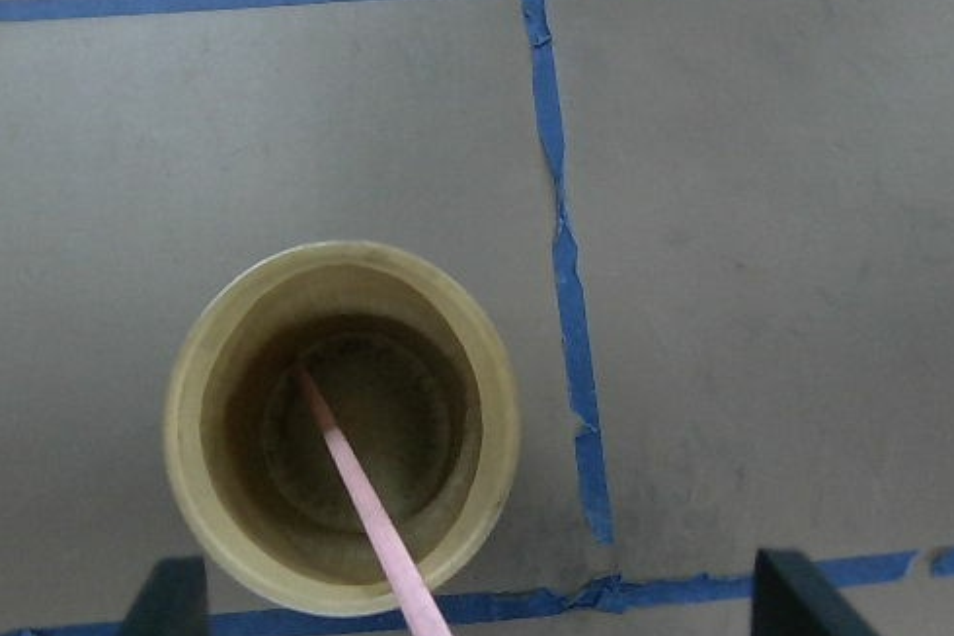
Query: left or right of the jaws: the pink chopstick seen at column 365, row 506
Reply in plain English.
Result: Compared with the jaws, the pink chopstick seen at column 365, row 506 is off to the left.
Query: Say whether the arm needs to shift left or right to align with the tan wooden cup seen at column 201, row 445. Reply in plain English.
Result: Horizontally, the tan wooden cup seen at column 201, row 445 is offset from the gripper to the left.
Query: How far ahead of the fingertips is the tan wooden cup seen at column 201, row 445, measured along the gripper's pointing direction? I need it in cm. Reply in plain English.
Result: In the pointing direction, the distance still to close between the jaws and the tan wooden cup seen at column 201, row 445 is 5.5 centimeters.
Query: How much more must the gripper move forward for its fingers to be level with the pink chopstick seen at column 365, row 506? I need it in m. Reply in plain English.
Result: The pink chopstick seen at column 365, row 506 lies ahead of the gripper tips, along the gripper axis, by 0.063 meters.
